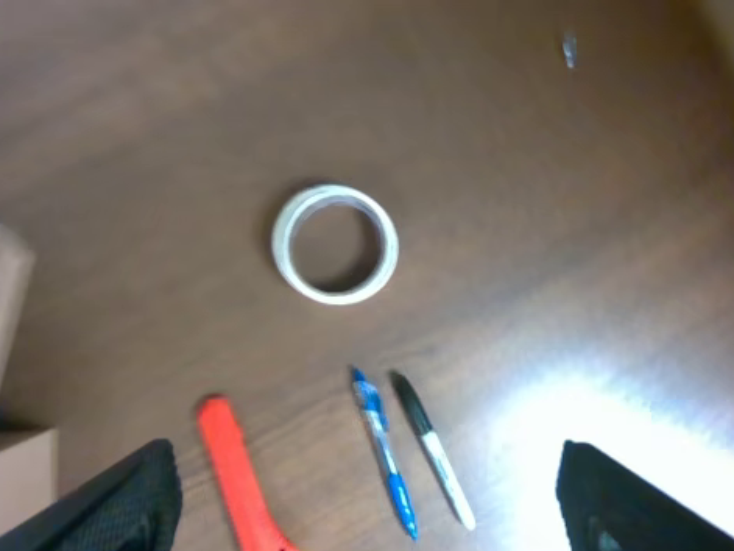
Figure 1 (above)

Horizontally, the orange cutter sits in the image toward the left.
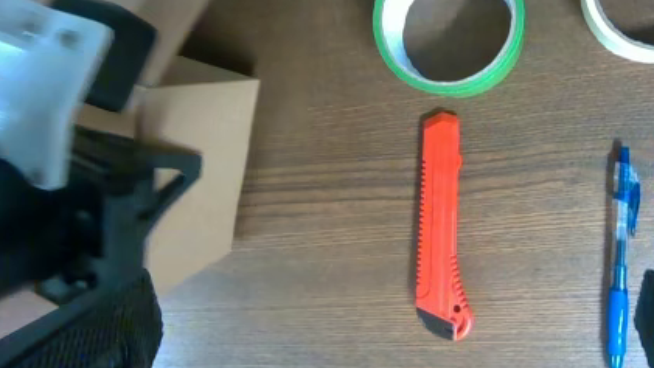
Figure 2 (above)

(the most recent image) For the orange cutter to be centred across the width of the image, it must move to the left.
